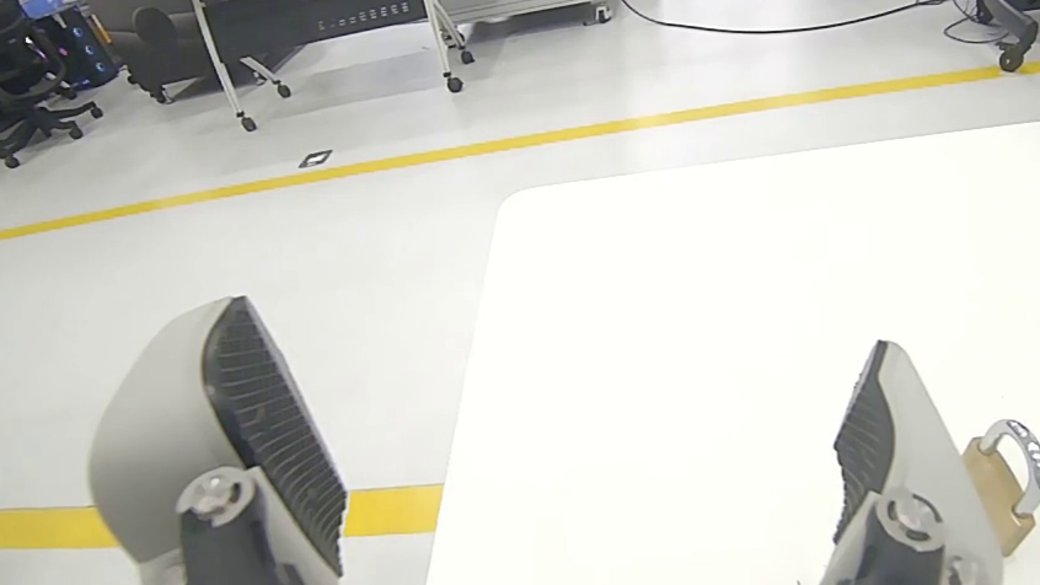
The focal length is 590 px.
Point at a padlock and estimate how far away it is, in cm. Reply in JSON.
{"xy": [1008, 502], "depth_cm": 24.5}
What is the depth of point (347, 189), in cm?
218.1
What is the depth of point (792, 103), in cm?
208.3
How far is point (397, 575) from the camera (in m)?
1.08
